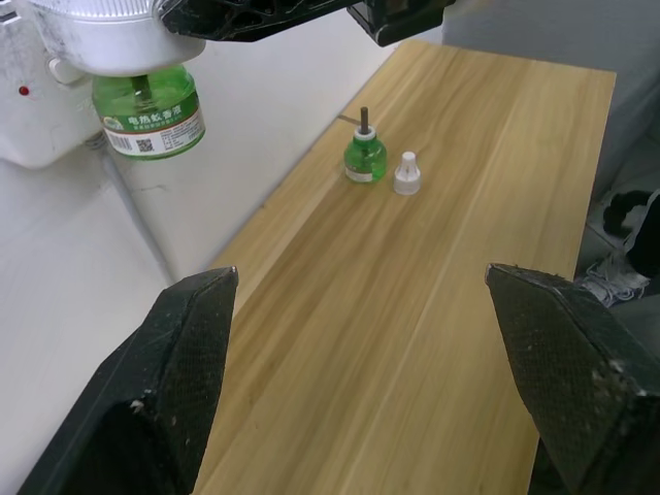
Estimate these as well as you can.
[request] How far from the camera would you say the green liquid bottle @ column 149, row 110 is?
Options: 15 inches | 7 inches | 3 inches
[reply] 7 inches
[request] Width of the small white cap @ column 407, row 173 please. Round it.
[reply] 1 inch
